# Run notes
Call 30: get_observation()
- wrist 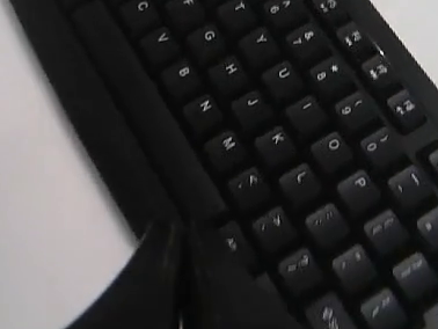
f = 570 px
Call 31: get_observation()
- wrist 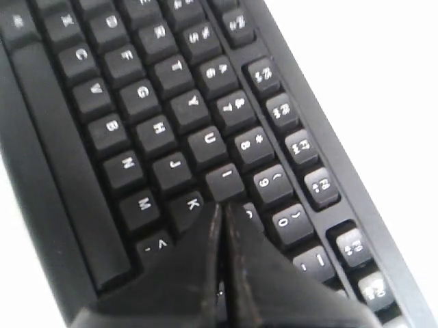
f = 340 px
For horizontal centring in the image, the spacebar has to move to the right.
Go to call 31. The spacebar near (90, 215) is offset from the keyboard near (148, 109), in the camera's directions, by 2 centimetres to the left, 5 centimetres down and 1 centimetre back.
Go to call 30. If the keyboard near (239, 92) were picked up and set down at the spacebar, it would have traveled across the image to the left.
